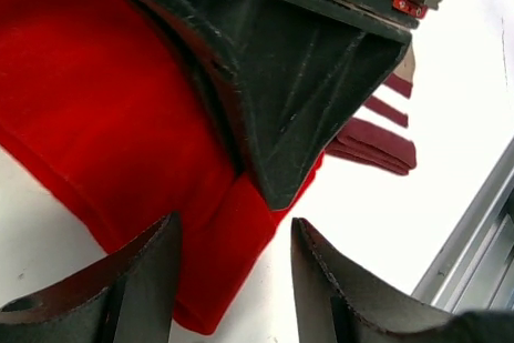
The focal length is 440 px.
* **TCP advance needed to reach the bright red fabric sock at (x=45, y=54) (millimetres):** 41
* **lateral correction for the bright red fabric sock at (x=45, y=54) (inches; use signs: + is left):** +2.5
